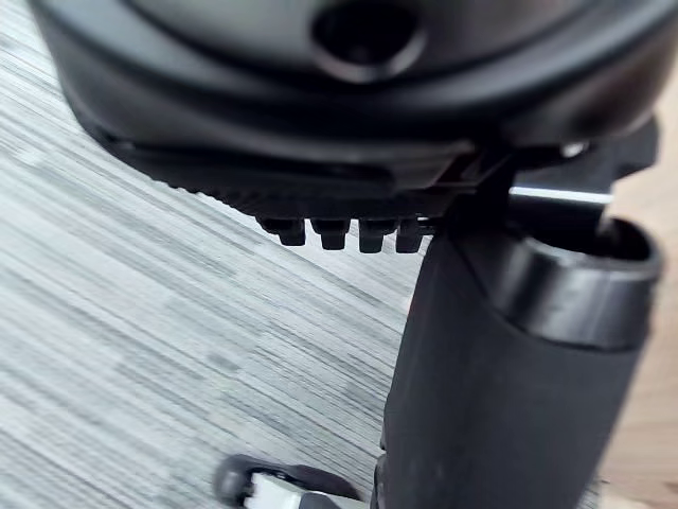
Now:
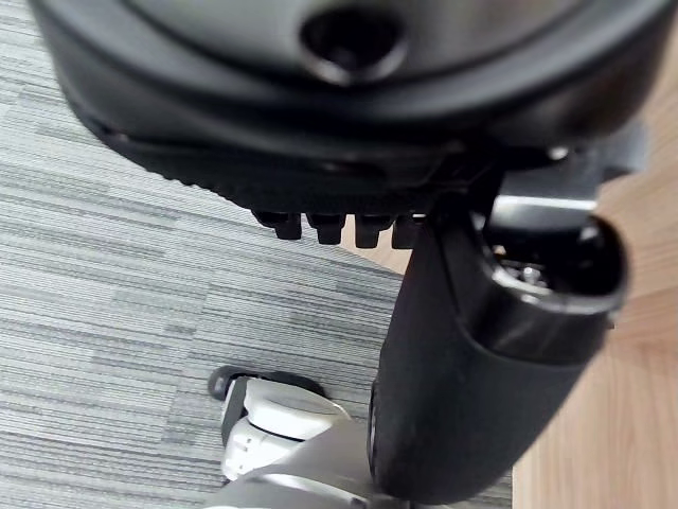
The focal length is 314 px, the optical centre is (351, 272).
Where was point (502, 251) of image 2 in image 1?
moved
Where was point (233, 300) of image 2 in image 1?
[290, 348]
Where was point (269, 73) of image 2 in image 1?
on the gripper
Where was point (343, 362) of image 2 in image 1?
hidden
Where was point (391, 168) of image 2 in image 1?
on the gripper
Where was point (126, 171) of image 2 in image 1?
hidden
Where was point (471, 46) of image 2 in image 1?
moved
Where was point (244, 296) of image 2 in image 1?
[302, 347]
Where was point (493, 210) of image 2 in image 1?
moved
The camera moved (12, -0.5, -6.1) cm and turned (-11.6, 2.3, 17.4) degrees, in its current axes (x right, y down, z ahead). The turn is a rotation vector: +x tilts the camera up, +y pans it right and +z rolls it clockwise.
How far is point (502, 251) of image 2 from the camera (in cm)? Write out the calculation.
Match in image 1: it moved, so can't triangulate
Depth ≈ 5.5 cm
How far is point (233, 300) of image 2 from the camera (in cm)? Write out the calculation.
Match in image 1: (290, 348)
Lens distortion: small
With the camera's turn undone = (290, 348) rotated by (11.6, -2.3, -17.4) degrees = (295, 300)
Parallax in x = 295 - 233 = 62 px
Pixels from centre = 295 - 351 = -56 px
Depth = (focal length × move right - pixels from centre × move ahead) / parallax = (314 × 12 - (-56) × (-6.1)) / 62 = (3768 - 341.6) / 62 = 3426.4 / 62 = 55.3 cm
